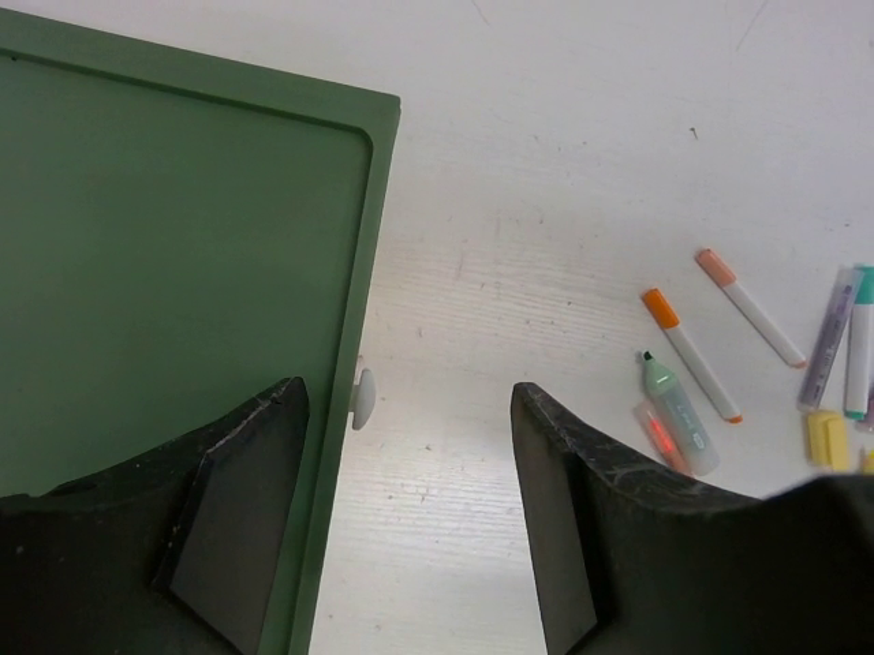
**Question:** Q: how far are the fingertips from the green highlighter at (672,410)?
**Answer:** 31.1 cm

